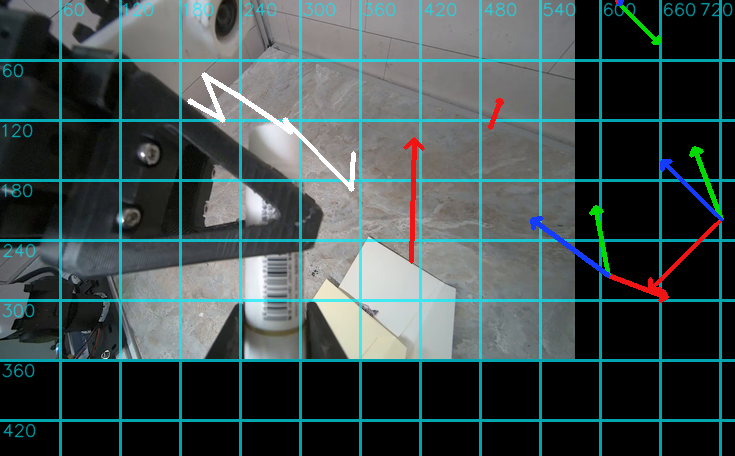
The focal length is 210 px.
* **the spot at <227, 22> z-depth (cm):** 11.9
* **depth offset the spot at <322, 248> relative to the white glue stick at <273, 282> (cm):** 29.0
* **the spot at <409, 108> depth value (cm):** 45.8
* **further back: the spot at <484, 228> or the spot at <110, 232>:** spot at <484, 228>
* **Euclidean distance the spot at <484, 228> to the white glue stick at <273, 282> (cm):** 38.7
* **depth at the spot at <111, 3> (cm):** 10.2
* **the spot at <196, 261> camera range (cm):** 6.8
